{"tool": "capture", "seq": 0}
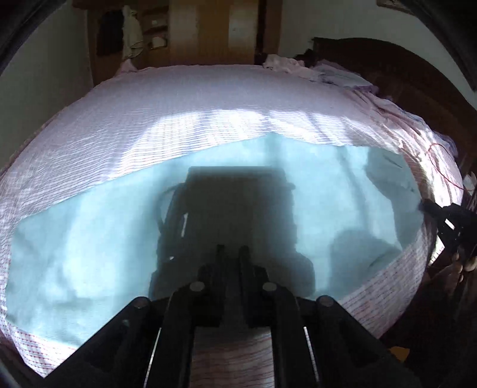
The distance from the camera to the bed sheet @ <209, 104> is 37 cm.
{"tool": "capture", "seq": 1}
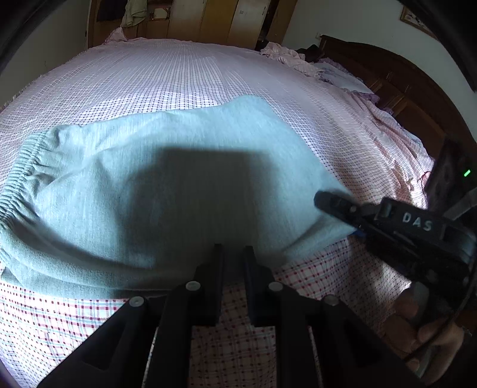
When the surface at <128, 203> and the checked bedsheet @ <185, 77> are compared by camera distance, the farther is the checked bedsheet @ <185, 77>.
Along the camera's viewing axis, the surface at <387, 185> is 28 cm out.
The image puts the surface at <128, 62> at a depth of 37 cm.
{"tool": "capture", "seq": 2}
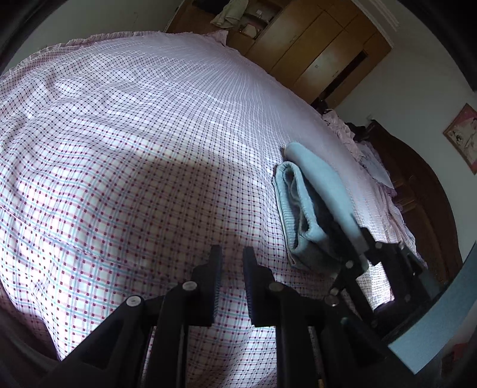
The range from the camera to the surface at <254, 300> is 7 cm.
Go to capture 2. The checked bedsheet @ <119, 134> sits 15 cm from the camera.
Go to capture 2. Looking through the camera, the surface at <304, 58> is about 202 cm away.
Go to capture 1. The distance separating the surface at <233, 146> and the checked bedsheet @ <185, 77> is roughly 28 cm.
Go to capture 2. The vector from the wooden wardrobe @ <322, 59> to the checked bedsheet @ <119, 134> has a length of 326 cm.
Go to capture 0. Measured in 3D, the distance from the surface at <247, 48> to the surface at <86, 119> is 288 cm.
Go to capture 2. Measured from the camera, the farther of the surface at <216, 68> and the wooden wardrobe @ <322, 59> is the wooden wardrobe @ <322, 59>.
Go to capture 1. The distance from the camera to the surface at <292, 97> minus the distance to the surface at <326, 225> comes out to 23 cm.
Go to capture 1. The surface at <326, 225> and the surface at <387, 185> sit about 27 cm from each other.
